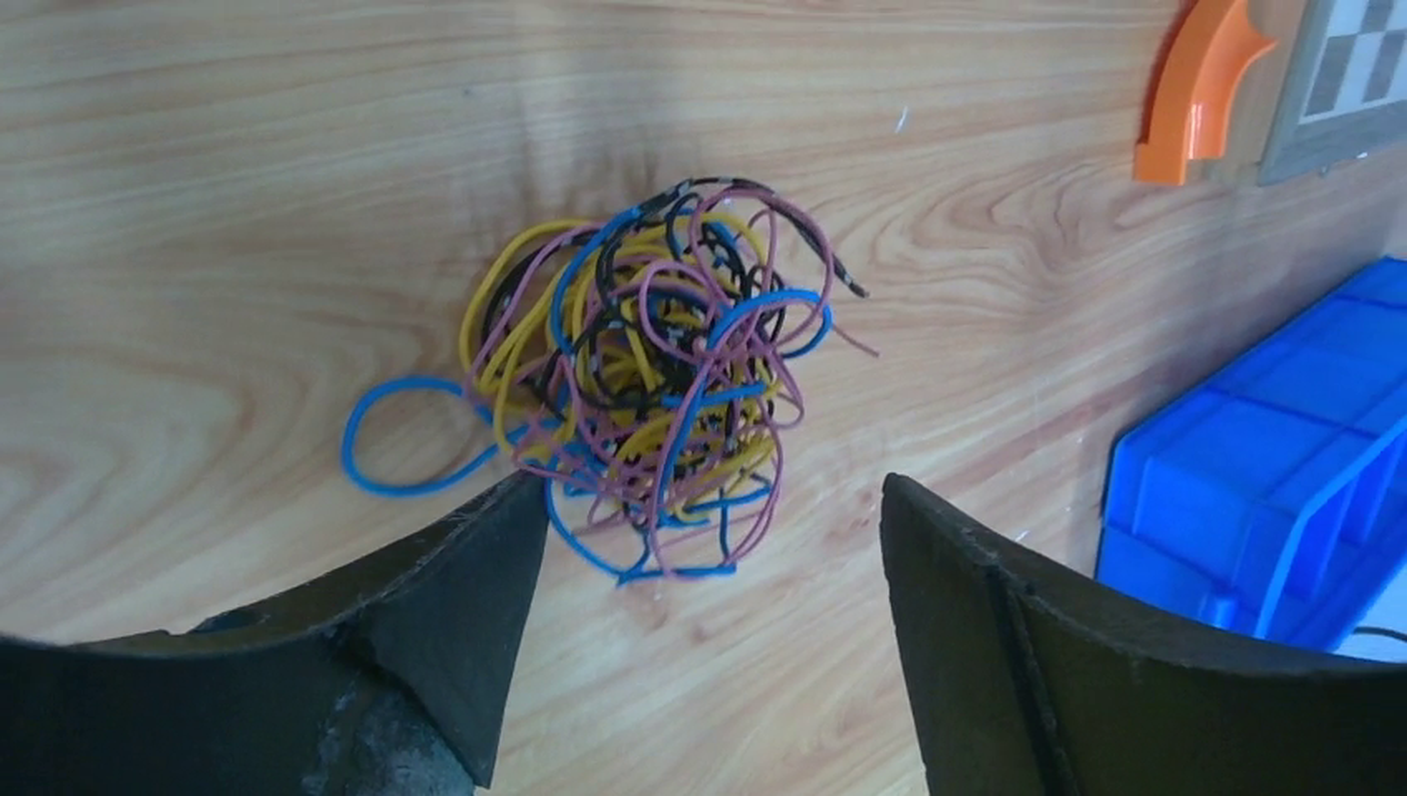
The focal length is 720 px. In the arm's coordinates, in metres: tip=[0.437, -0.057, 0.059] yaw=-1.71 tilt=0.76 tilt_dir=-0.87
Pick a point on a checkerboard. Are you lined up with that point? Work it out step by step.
Checkerboard: at (1361, 75)
Spot straight below the gripper: (684, 470)
Gap right in the image: about 0.363 m
Gap up in the image: about 0.103 m
Image right, in the arm's axes = (cos(yaw), sin(yaw)) = (cos(-1.71), sin(-1.71)) = (-0.139, -0.990)
Image up, in the arm's axes = (-sin(yaw), cos(yaw)) = (0.990, -0.139)
Move = gap right * image right + gap up * image up = 0.363 * (-0.139, -0.990) + 0.103 * (0.990, -0.139) = (0.052, -0.374) m
New position = tip + move = (0.437, -0.057) + (0.052, -0.374) = (0.489, -0.431) m
Length of the move = sqrt(0.052^2 + (-0.374)^2) = 0.378 m
Lined up (within 0.02 m)? 0.378 >= 0.02, so no
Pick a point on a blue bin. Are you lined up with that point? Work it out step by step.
Blue bin: at (1253, 539)
Spot straight below the gripper: (684, 470)
Gap right in the image: about 0.285 m
Gap up in the image: about -0.093 m
Image right, in the arm's axes = (cos(yaw), sin(yaw)) = (cos(-1.71), sin(-1.71)) = (-0.139, -0.990)
Image up, in the arm's axes = (-sin(yaw), cos(yaw)) = (0.990, -0.139)
Move = gap right * image right + gap up * image up = 0.285 * (-0.139, -0.990) + (-0.093) * (0.990, -0.139) = (-0.132, -0.269) m
New position = tip + move = (0.437, -0.057) + (-0.132, -0.269) = (0.305, -0.326) m
Length of the move = sqrt((-0.132)^2 + (-0.269)^2) = 0.300 m
Lined up (within 0.02 m)? 0.300 >= 0.02, so no
